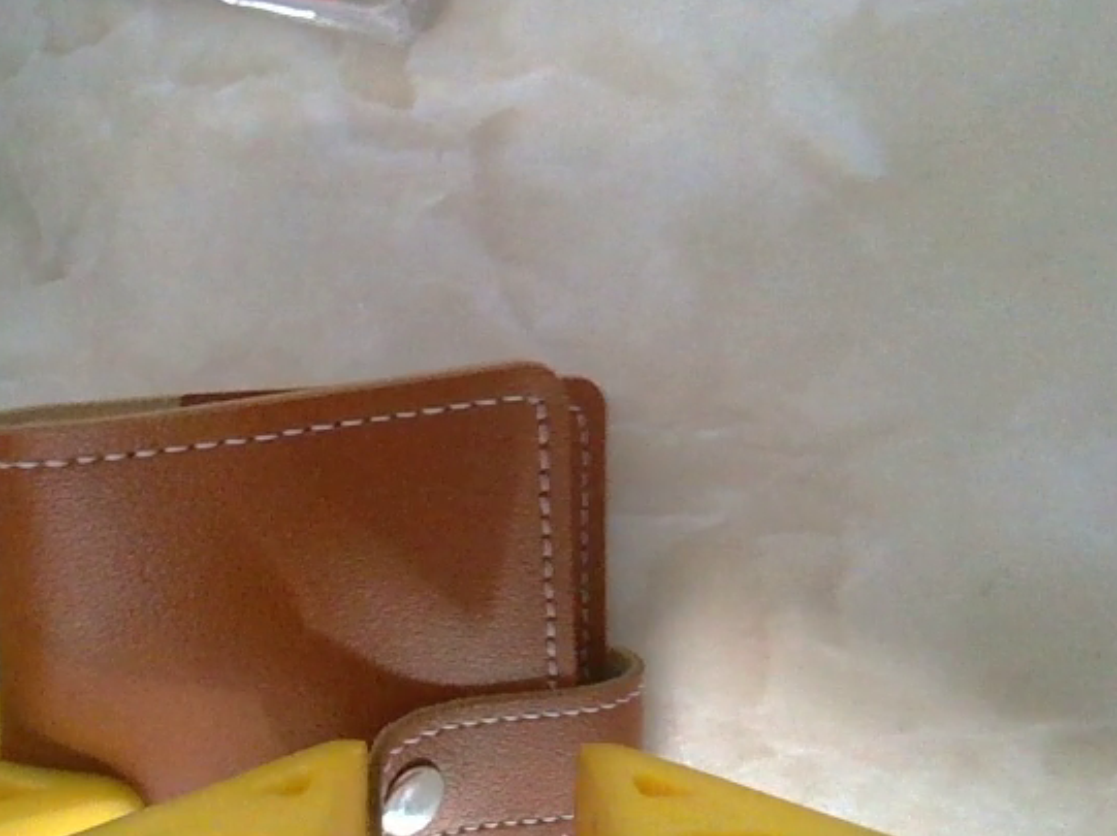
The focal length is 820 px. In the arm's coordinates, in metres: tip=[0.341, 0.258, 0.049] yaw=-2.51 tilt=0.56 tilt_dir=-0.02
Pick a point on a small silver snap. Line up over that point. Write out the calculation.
Small silver snap: pixel (411, 808)
Where the gripper would land: (507, 755)
Error right in the picture ≈ -0.009 m
Error up in the picture ≈ -0.006 m
Picture right, in the arm's axes = (cos(yaw), sin(yaw)) = (cos(-2.51), sin(-2.51)) = (-0.807, -0.590)
Picture up, in the arm's axes = (-sin(yaw), cos(yaw)) = (0.590, -0.807)
Move = error right × picture right + error up × picture up = -0.009 × (-0.807, -0.590) + (-0.006) × (0.590, -0.807) = (0.004, 0.010) m
Goal = tip + move = (0.341, 0.258) + (0.004, 0.010) = (0.345, 0.268) m
Distance to move = √(0.004² + 0.010²) = 0.011 m
Already lined up (within 0.02 m)? 0.011 < 0.02, so yes
